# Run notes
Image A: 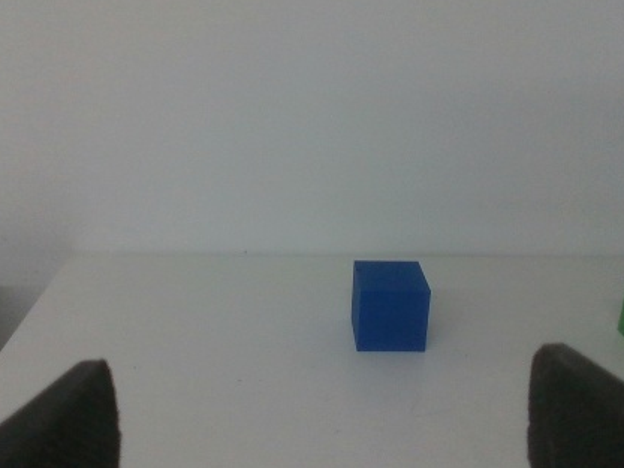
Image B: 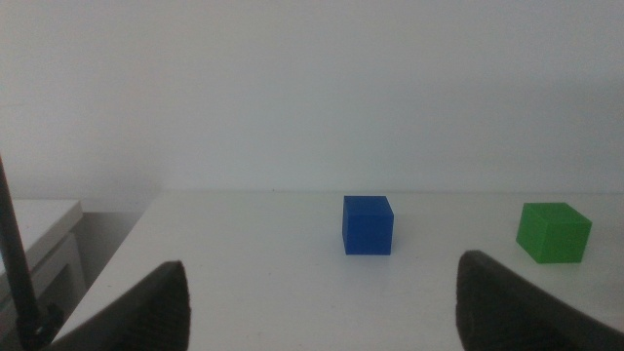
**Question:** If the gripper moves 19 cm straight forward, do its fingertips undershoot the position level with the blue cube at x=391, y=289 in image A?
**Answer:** Yes.

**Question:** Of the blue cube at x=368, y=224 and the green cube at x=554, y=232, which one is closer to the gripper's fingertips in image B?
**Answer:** The blue cube.

